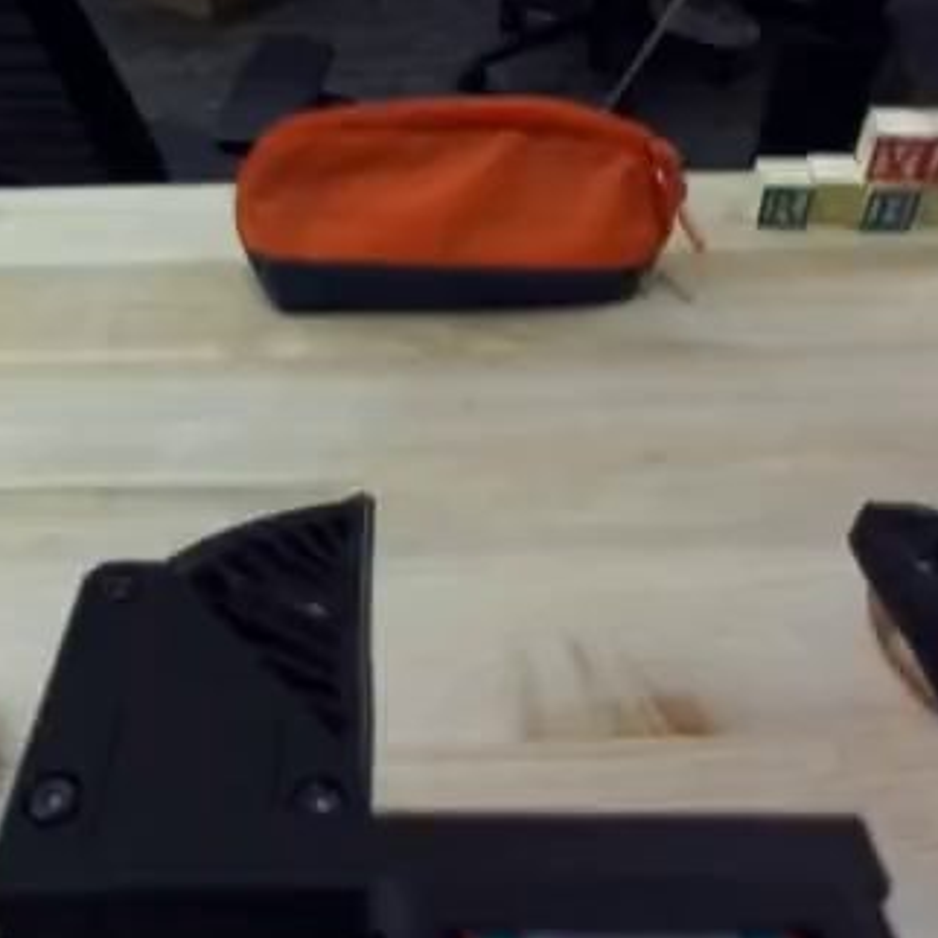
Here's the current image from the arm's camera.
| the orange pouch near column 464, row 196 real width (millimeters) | 111 |
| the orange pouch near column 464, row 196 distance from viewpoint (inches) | 21.8 |
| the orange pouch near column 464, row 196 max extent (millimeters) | 239 |
